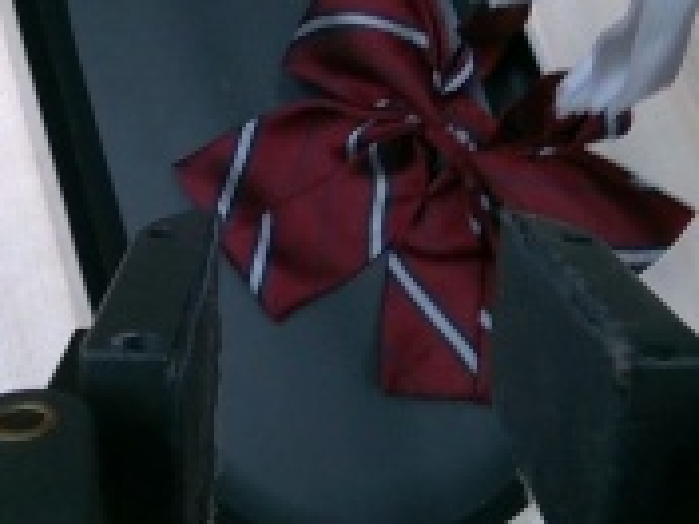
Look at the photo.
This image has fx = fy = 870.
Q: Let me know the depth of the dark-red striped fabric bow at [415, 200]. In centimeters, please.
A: About 28 cm
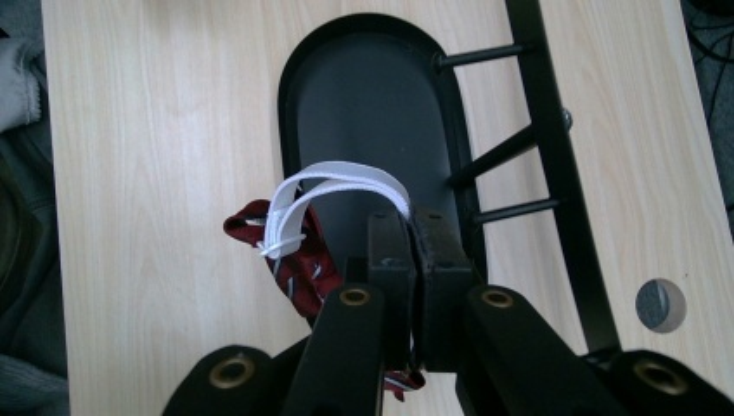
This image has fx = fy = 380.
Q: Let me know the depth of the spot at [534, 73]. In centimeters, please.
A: About 16 cm
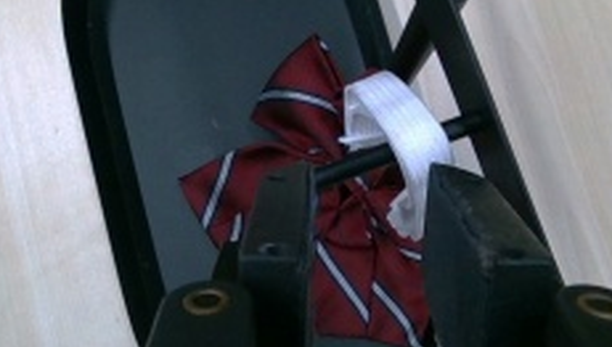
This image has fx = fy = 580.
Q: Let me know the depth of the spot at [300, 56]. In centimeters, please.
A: About 27 cm
